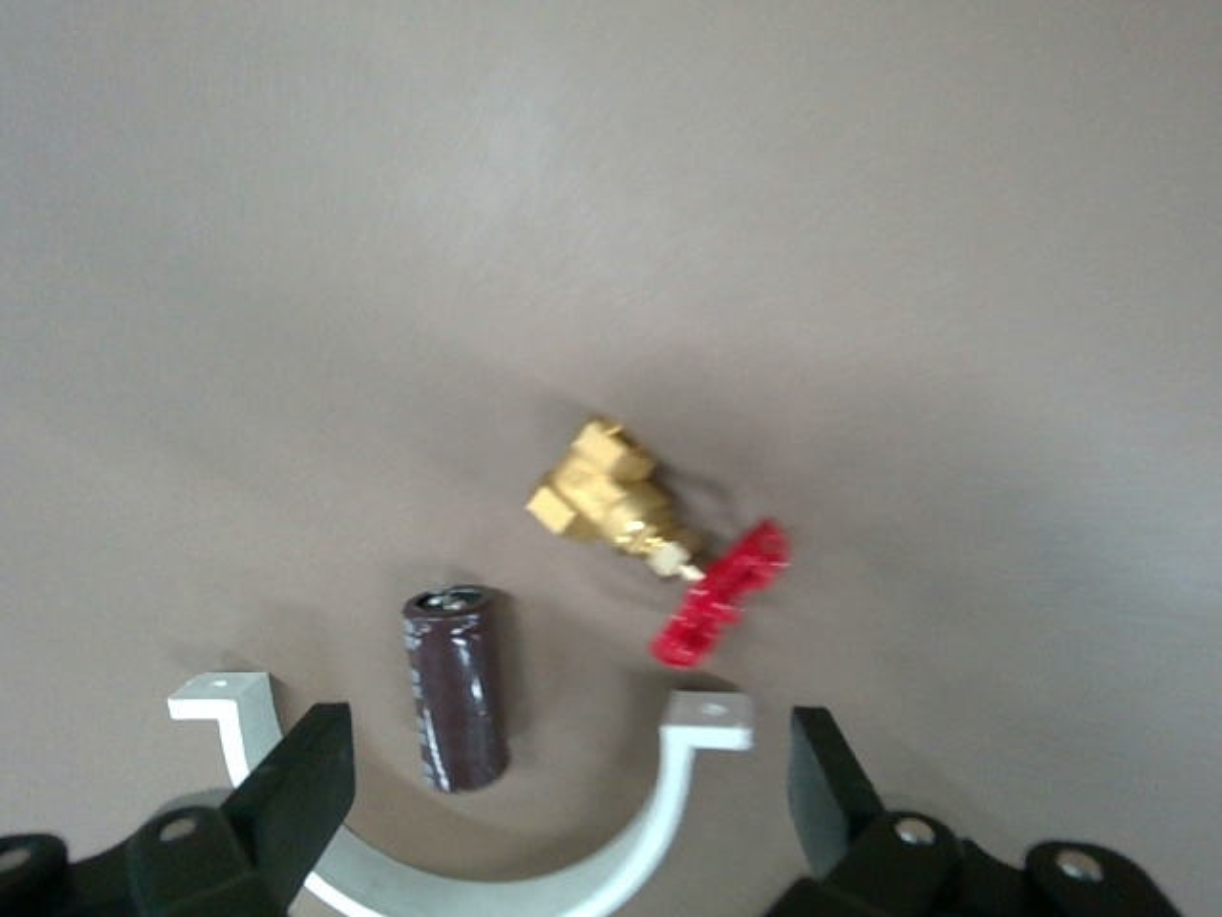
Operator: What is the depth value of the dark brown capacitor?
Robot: 23.5 cm.
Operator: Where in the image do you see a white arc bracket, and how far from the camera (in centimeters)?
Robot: column 640, row 831, 24.2 cm
